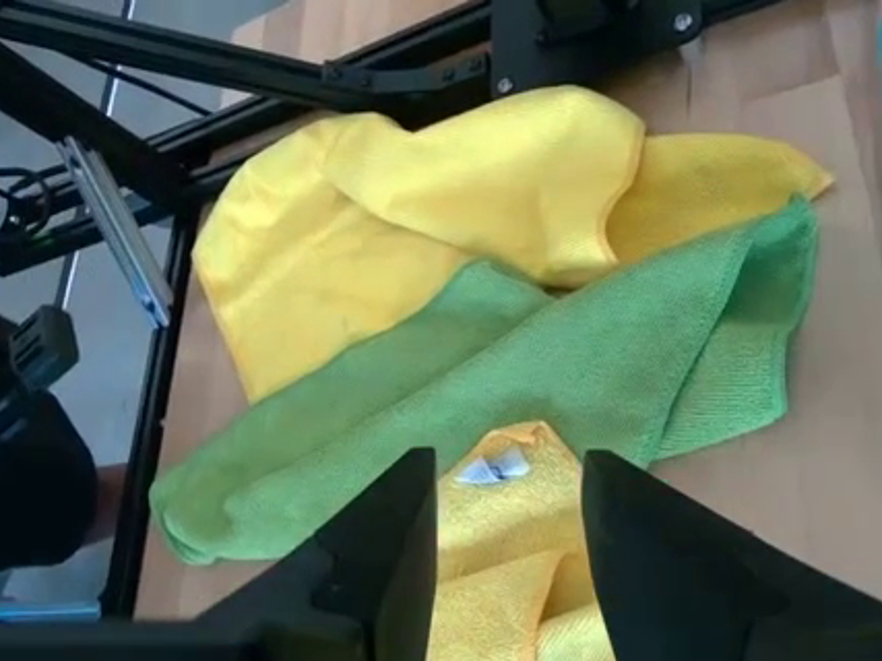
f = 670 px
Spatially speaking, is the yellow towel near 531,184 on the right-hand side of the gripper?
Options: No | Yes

Yes

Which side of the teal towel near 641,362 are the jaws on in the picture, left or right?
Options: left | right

left

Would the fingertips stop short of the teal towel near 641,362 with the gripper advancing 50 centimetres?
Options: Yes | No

No

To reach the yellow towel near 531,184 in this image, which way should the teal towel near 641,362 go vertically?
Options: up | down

up

